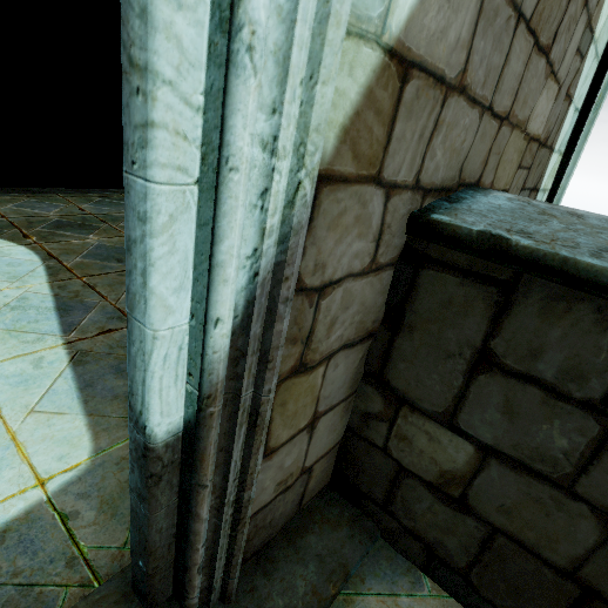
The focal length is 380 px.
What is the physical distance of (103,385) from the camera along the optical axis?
2.59 meters

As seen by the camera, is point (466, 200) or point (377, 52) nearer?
point (377, 52)

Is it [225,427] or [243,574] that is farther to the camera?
[243,574]

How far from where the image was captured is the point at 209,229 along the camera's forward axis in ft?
2.77

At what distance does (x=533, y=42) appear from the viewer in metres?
1.77

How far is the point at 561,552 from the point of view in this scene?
56.2 inches

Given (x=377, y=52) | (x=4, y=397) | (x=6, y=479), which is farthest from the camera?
(x=4, y=397)

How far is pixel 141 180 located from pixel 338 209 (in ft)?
1.75

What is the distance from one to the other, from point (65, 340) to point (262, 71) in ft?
9.92

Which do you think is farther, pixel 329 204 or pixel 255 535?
pixel 255 535

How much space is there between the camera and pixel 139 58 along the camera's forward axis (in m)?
0.70

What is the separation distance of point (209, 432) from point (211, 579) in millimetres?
808

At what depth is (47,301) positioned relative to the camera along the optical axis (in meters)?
3.46

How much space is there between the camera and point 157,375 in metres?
0.97

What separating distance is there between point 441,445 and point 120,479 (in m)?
1.66

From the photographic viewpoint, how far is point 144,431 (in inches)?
41.5

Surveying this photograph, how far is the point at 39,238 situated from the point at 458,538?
5.51m

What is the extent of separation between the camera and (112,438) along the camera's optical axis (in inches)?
86.6

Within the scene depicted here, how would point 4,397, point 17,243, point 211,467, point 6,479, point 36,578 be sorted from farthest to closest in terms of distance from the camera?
point 17,243
point 4,397
point 6,479
point 36,578
point 211,467

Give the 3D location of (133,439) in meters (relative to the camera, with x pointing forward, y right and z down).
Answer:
(1.12, -0.53, 0.42)

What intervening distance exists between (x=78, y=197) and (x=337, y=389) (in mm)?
7258

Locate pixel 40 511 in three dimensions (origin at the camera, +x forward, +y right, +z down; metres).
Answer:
(1.73, -1.27, 1.00)

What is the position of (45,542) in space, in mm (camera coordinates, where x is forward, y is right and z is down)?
(1616, -1166, 1077)
